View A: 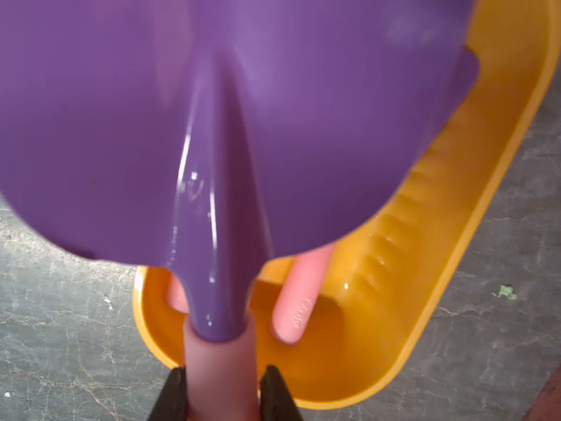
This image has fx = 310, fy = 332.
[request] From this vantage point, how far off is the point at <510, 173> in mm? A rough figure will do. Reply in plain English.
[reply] The range from the camera to the point at <510, 173> is 261 mm.
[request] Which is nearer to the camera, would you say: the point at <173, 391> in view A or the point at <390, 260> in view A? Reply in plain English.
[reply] Looking at the point at <173, 391> in view A and the point at <390, 260> in view A, the camera sits closer to the point at <173, 391> in view A.
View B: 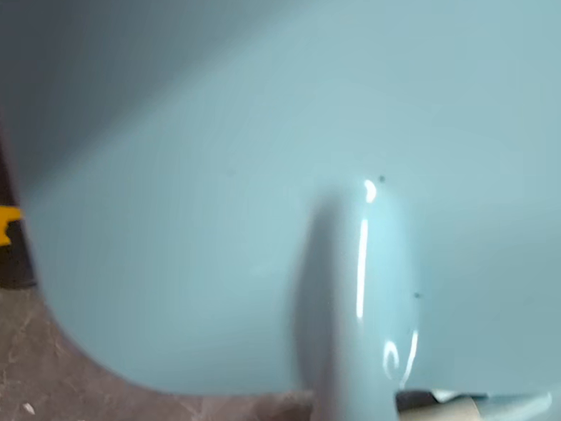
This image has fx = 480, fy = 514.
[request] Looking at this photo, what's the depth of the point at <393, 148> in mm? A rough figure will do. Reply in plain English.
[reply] The depth of the point at <393, 148> is 57 mm.
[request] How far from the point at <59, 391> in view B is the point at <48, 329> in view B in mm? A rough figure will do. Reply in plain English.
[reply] The distance from the point at <48, 329> in view B to the point at <59, 391> in view B is 31 mm.
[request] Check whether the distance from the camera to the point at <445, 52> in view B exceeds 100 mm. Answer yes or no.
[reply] No
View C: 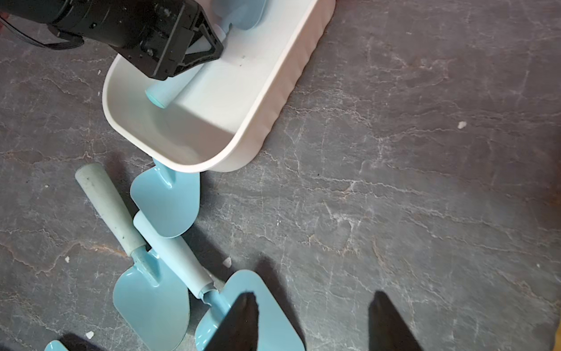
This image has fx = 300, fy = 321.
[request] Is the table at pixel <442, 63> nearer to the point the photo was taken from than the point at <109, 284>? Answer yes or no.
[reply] Yes
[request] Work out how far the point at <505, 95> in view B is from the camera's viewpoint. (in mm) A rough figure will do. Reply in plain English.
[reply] Relative to the camera, the point at <505, 95> in view B sits at a depth of 51 mm.
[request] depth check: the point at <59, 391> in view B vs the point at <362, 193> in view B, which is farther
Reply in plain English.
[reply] In terms of distance to the camera, between the point at <59, 391> in view B and the point at <362, 193> in view B the larger belongs to the point at <59, 391> in view B.
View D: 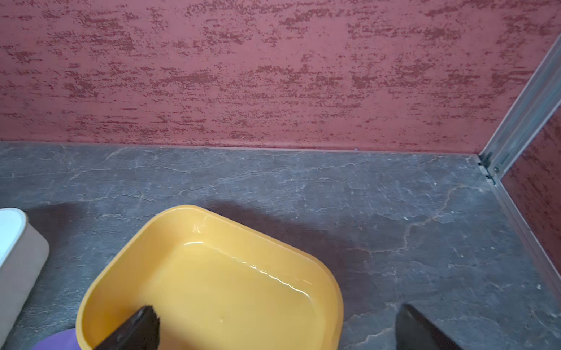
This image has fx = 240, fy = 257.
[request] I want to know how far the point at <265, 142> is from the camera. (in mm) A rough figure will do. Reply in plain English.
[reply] Judging by eye, the point at <265, 142> is 505 mm from the camera.
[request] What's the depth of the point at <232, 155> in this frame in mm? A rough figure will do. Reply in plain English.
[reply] In camera coordinates, the point at <232, 155> has a depth of 469 mm.
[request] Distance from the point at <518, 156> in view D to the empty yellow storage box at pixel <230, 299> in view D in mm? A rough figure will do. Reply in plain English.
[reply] The 3D distance between the empty yellow storage box at pixel <230, 299> in view D and the point at <518, 156> in view D comes to 507 mm.
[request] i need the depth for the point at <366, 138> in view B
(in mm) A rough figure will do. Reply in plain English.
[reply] From the lens, the point at <366, 138> in view B is about 57 mm away.
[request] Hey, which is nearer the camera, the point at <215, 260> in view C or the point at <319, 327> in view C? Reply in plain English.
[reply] Comparing how far the point at <215, 260> in view C and the point at <319, 327> in view C are from the camera, the nearer is the point at <319, 327> in view C.
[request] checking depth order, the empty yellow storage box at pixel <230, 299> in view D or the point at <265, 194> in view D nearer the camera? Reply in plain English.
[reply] For the empty yellow storage box at pixel <230, 299> in view D versus the point at <265, 194> in view D, closer to the camera is the empty yellow storage box at pixel <230, 299> in view D.
